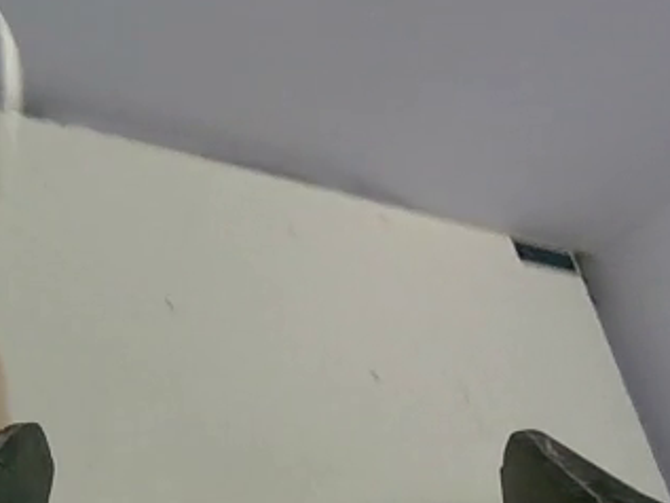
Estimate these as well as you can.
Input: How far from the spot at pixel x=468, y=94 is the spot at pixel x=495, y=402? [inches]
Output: 12.0 in
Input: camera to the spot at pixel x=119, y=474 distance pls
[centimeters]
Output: 56.7 cm
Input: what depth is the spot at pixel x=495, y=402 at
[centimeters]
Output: 83.7 cm
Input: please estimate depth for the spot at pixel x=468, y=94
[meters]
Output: 0.816 m
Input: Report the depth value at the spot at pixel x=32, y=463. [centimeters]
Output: 14.0 cm
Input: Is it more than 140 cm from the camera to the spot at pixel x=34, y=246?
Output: no
